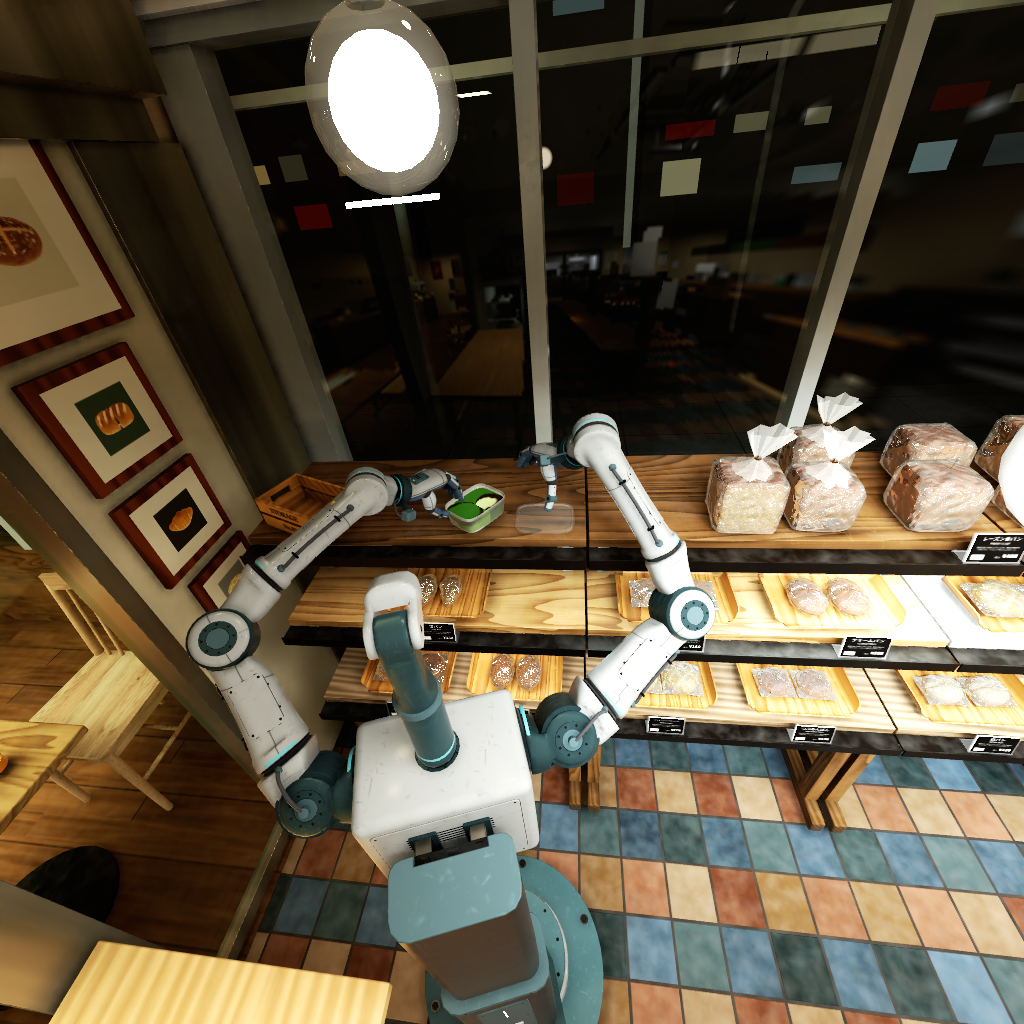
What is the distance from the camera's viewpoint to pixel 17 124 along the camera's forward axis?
0.862 metres

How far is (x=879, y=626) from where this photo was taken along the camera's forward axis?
1125 mm

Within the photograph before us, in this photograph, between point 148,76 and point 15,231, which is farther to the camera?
point 148,76

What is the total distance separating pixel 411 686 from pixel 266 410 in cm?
136.5

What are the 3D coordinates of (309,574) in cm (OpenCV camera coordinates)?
(-79.9, 24.7, 183.2)

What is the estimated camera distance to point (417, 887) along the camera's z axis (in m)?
0.615

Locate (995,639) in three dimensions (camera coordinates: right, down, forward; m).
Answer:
(1.120, 0.295, 1.075)

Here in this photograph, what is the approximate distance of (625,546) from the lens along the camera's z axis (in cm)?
104.0

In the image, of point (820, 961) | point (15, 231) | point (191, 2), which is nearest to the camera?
point (15, 231)

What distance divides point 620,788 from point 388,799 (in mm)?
1457

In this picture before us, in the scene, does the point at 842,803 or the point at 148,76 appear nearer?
the point at 148,76

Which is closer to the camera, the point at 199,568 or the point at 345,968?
the point at 199,568

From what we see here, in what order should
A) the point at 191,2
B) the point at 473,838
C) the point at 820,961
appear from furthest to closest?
the point at 820,961 > the point at 191,2 > the point at 473,838

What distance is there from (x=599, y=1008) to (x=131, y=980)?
3.873 ft

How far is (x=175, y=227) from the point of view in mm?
1224

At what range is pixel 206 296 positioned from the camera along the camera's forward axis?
1326 millimetres

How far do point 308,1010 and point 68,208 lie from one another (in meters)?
1.672

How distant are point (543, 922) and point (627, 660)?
1172mm

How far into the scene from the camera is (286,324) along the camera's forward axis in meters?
1.519

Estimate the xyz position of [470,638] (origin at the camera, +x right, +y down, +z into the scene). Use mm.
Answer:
(-111, 337, 1237)

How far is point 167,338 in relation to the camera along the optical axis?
1215 mm

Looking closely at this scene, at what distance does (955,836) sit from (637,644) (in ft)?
5.826

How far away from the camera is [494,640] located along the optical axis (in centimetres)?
122.5
